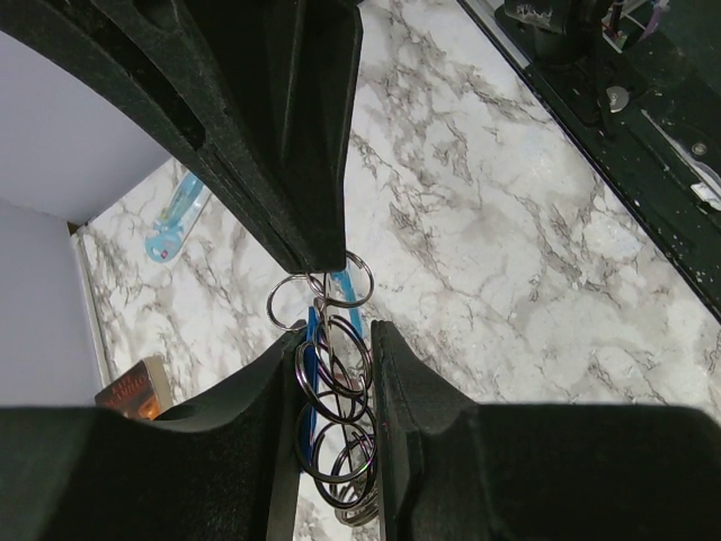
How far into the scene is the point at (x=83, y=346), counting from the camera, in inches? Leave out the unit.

27.5

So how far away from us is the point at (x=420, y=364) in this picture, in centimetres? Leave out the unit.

10.3

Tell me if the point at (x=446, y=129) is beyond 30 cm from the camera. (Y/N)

Y

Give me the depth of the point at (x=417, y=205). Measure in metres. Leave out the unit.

0.537

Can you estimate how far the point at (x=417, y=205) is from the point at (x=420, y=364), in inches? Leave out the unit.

17.7

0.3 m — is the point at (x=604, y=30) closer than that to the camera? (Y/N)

N

